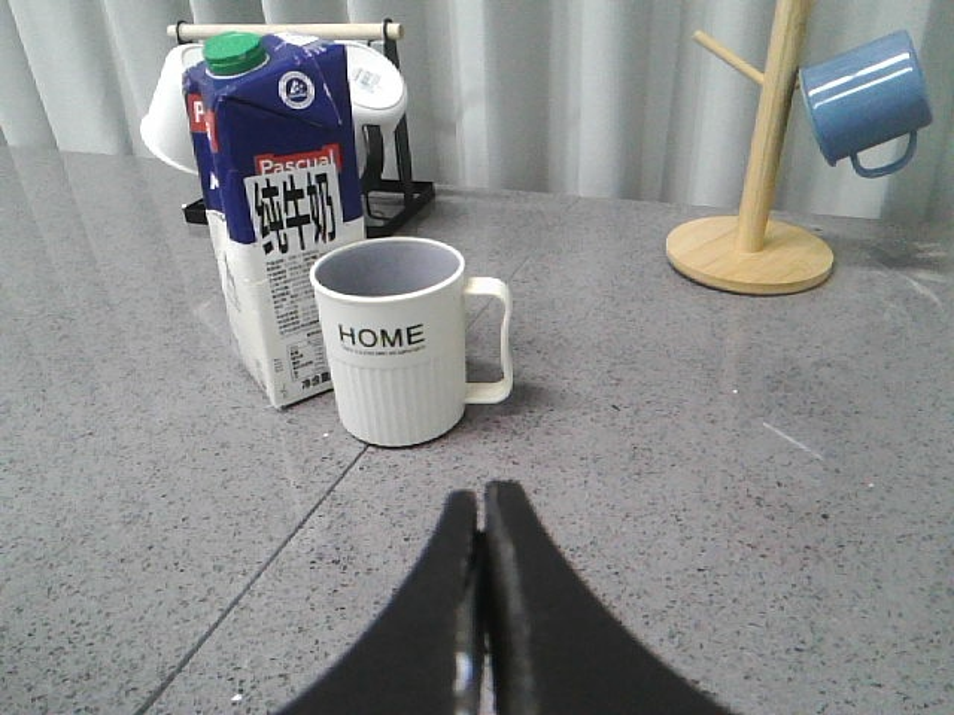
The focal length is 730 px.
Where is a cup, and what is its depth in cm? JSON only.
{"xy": [368, 283], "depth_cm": 42.7}
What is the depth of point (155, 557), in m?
0.350
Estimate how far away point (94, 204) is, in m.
0.775
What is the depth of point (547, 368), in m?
0.480
